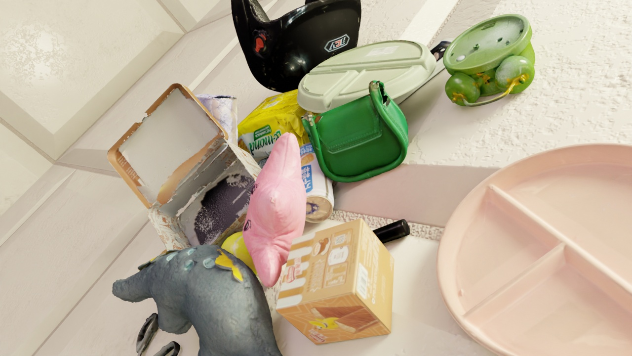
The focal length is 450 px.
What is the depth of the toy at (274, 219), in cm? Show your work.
Endpoints: (295, 135), (261, 284)
Physical size ≈ 18.7 cm
Apparent size = √((295 − 261)² + (284 − 135)²) = 153 px
Distance = focal length × physical size / apparent size = 450 × 18.7 / 153 = 55.0 cm
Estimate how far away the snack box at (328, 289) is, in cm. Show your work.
Endpoints: (337, 225), (337, 342)
Physical size ≈ 12.5 cm
Apparent size = 342 − 225 = 117 px
Distance = focal length × physical size / apparent size = 450 × 12.5 / 117 = 48.1 cm
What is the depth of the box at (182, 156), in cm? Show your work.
Endpoints: (136, 123), (236, 231)
Physical size ≈ 23.3 cm
Apparent size = √((236 − 136)² + (231 − 123)²) = 147 px
Distance = focal length × physical size / apparent size = 450 × 23.3 / 147 = 71.3 cm
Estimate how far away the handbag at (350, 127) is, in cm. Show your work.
Endpoints: (316, 157), (404, 114)
Physical size ≈ 13.5 cm
Apparent size = √((404 − 316)² + (157 − 114)²) = 98 px
Distance = focal length × physical size / apparent size = 450 × 13.5 / 98 = 62.0 cm
